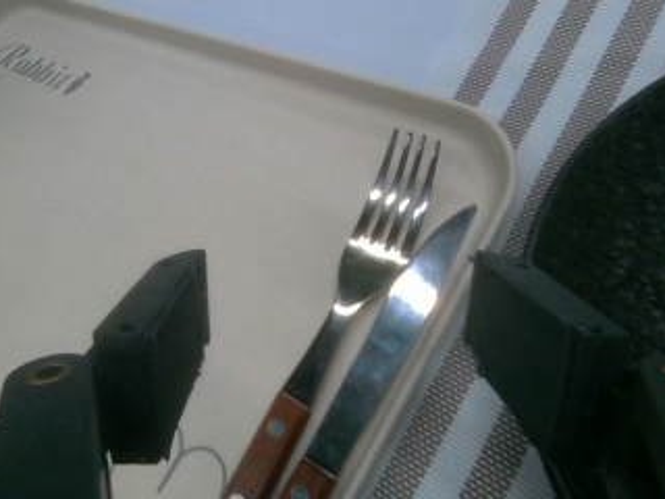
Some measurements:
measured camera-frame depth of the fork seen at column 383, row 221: 0.183 m
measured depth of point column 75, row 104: 0.252 m
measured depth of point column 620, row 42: 0.192 m
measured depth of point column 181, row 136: 0.224 m
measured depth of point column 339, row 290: 0.176 m
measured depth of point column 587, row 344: 0.070 m
